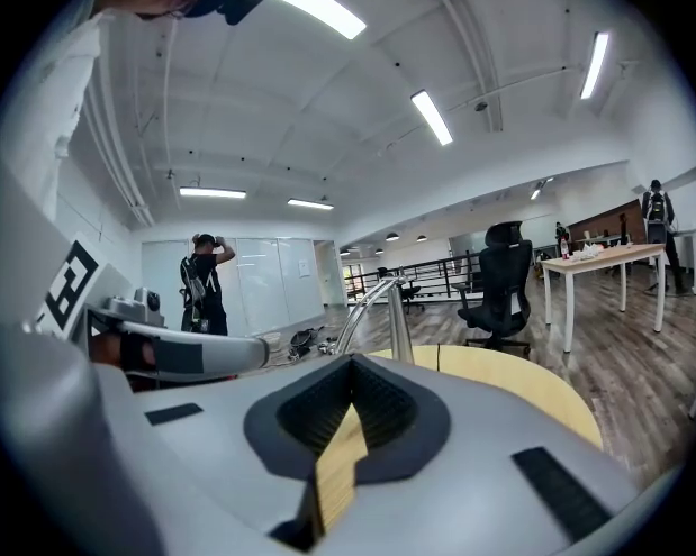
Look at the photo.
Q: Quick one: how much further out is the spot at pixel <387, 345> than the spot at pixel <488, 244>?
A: approx. 1.16 meters
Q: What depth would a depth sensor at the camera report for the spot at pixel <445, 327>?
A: approx. 2.25 meters
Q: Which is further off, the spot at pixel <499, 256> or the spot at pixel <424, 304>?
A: the spot at pixel <424, 304>
